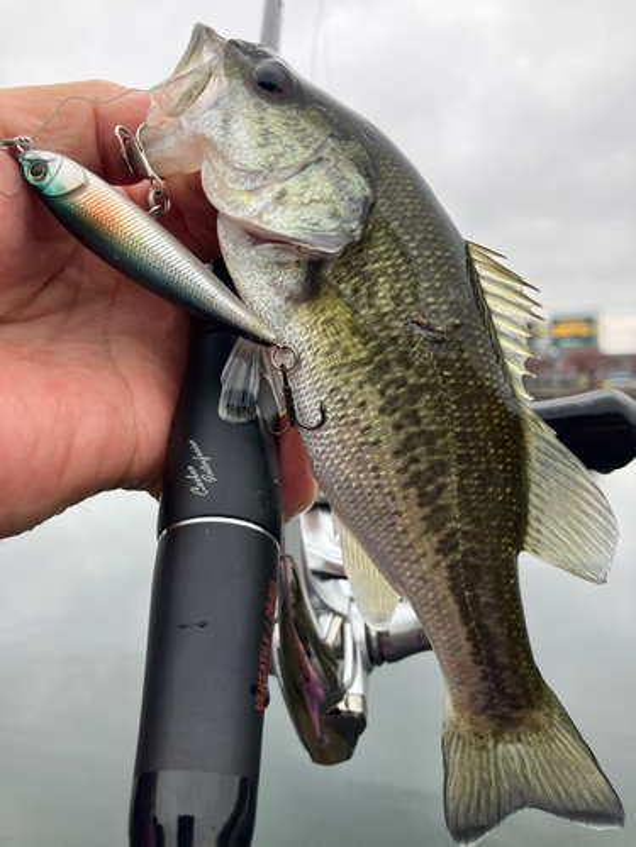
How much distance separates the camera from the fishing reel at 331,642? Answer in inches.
The camera is 10.3 in from the fishing reel at 331,642.
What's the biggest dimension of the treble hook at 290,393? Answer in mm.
Best guess, 20 mm.
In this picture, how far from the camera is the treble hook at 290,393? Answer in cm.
Roughly 17.3 cm from the viewpoint.
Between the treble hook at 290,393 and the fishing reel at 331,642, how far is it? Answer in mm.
~123 mm
